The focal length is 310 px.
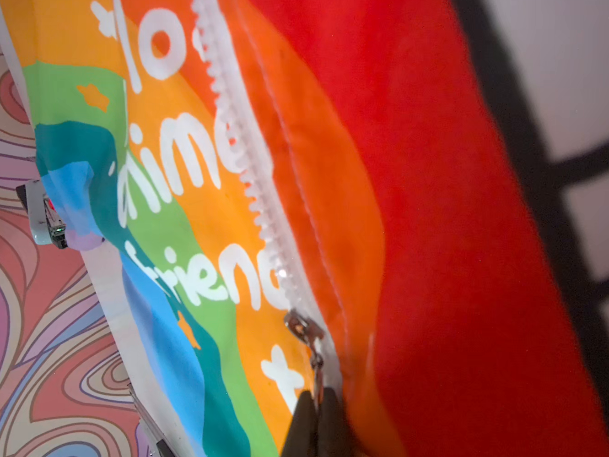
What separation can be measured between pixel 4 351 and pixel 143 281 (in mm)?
571

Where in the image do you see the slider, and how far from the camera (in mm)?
(300, 328), 95 mm

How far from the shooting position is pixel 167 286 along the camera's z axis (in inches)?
6.35

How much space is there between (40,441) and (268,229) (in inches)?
29.28

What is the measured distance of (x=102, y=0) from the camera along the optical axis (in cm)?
13.5

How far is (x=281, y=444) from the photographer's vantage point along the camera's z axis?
0.443 feet

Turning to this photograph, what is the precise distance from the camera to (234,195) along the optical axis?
98mm

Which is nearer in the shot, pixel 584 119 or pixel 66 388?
pixel 584 119

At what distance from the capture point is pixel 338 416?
79mm

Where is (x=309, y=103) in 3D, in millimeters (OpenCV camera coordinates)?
(1, -24, 64)

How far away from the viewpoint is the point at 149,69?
104 millimetres

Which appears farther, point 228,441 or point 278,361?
point 228,441

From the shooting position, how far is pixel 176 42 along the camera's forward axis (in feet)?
0.297

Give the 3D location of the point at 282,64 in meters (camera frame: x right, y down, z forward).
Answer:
(-0.004, -0.031, 0.064)

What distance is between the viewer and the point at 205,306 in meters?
0.141

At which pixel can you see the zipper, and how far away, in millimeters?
(238, 137), 84 millimeters

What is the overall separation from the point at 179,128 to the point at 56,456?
2.457 ft

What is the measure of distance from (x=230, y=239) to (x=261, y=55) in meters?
0.059

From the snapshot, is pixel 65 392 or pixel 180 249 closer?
pixel 180 249
